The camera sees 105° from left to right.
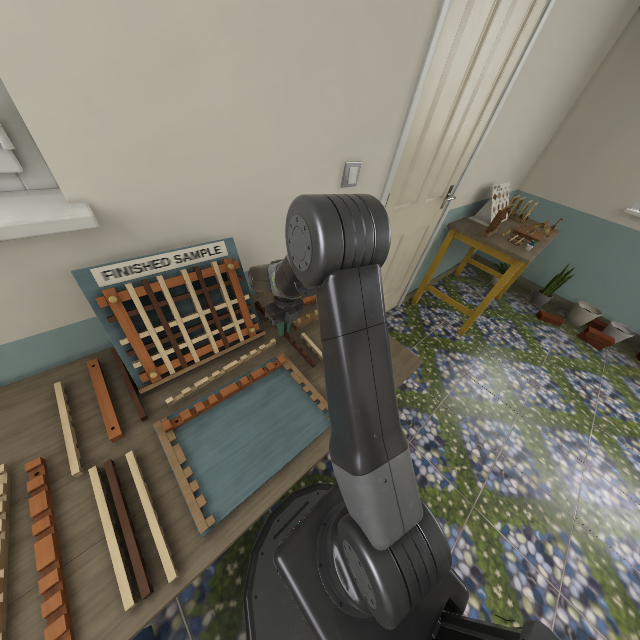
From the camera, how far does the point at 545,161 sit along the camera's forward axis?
2509 mm

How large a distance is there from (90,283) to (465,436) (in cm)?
190.1

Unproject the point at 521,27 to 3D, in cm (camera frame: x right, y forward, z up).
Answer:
(90.9, 110.6, 132.0)

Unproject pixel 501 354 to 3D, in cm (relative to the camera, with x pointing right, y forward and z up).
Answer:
(156.3, 211.0, -29.7)

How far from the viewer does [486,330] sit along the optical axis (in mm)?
2314

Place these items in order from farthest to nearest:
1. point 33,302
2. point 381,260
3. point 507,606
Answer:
point 507,606
point 33,302
point 381,260

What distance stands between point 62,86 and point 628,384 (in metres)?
3.610

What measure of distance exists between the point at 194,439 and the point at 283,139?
2.667 feet

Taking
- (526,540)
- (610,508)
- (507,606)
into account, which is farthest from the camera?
(610,508)

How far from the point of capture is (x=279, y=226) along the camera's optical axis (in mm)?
866

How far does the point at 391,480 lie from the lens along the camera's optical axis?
308 mm

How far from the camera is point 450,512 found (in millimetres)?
1229

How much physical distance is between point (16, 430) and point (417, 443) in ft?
5.297

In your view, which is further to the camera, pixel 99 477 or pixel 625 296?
pixel 625 296

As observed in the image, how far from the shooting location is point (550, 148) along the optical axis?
2451mm

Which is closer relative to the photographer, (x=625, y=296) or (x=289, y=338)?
(x=289, y=338)

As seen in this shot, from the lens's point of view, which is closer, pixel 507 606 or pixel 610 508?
pixel 507 606

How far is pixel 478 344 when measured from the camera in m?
2.156

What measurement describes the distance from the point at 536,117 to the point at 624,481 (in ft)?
8.289

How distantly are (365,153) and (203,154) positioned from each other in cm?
61.0

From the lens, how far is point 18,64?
1.199 ft

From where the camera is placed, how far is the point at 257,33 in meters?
0.521

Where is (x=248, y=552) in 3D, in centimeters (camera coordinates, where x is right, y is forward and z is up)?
(-29.7, 101.8, -96.5)
